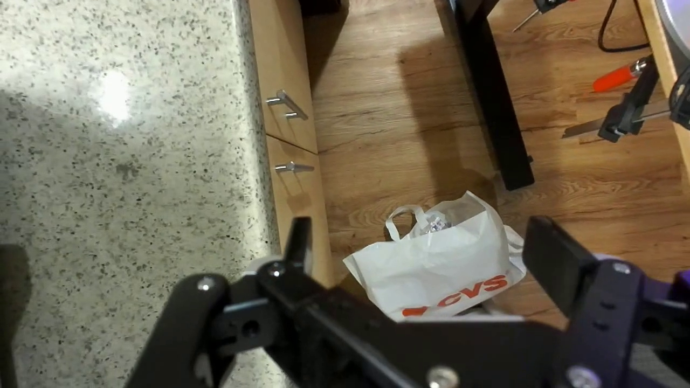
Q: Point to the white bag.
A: (436, 264)
